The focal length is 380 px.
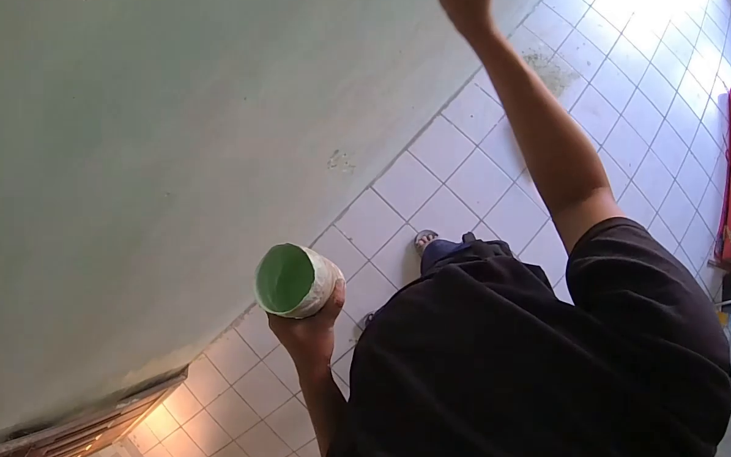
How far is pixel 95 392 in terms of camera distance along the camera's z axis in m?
0.85

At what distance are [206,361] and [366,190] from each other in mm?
1082

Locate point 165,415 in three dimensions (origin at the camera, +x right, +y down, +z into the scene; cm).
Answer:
(-99.6, 101.5, 159.8)

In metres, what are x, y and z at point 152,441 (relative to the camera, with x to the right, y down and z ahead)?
(-1.130, 1.243, 1.616)

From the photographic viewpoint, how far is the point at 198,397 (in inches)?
62.05

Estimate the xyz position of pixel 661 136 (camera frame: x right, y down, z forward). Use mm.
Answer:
(1448, -381, 1357)

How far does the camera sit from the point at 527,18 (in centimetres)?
144.6

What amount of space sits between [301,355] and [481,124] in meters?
1.30

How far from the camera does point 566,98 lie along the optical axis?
4.666 ft

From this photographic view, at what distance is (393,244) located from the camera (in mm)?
1508

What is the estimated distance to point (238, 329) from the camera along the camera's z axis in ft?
5.14

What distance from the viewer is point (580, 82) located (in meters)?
1.43

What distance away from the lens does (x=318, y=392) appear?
472 millimetres

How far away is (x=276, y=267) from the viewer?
0.50 metres

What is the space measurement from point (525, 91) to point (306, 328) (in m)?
0.39

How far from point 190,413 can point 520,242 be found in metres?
1.73
